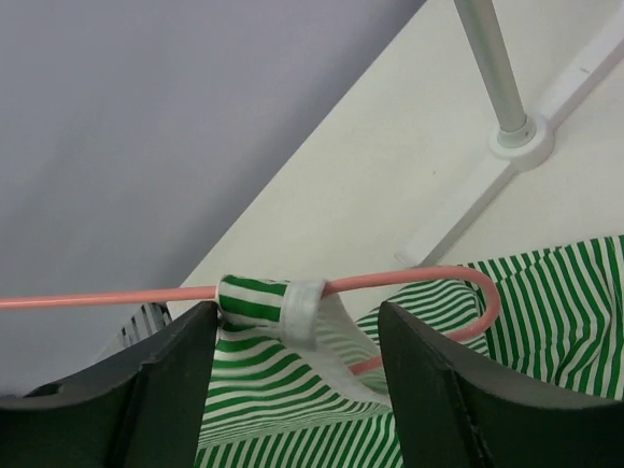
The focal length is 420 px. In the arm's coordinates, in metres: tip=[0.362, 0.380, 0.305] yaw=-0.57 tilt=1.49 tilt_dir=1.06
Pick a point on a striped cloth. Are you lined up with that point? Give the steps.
Striped cloth: pixel (580, 284)
Spot straight below the gripper: (296, 312)
Offset right in the image ≈ 0.094 m
Offset up in the image ≈ 0.104 m
Image right, in the arm's axes = (cos(yaw), sin(yaw)) = (cos(-0.57), sin(-0.57)) = (0.842, -0.540)
Image up, in the arm's axes = (-sin(yaw), cos(yaw)) = (0.540, 0.842)
Move = offset right × image right + offset up × image up = 0.094 × (0.842, -0.540) + 0.104 × (0.540, 0.842) = (0.135, 0.037) m
New position = tip + move = (0.362, 0.380) + (0.135, 0.037) = (0.497, 0.417) m
Length of the move = √(0.135² + 0.037²) = 0.140 m
Lined up (within 0.02 m)? 0.140 ≥ 0.02, so no
